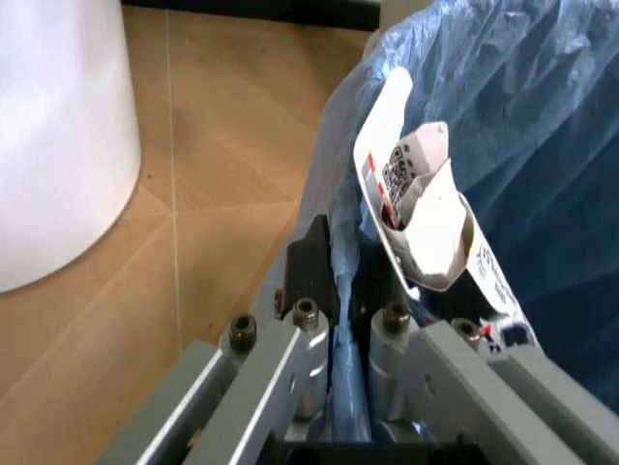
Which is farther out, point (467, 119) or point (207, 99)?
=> point (207, 99)
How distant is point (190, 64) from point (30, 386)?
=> 49.5 cm
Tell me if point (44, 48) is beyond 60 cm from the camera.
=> no
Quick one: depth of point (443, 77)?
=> 16.2 cm
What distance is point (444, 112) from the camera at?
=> 17.4 cm
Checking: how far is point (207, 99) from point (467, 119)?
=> 53.8 cm
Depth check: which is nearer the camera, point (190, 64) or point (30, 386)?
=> point (30, 386)
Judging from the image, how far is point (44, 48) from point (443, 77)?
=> 32.2 cm
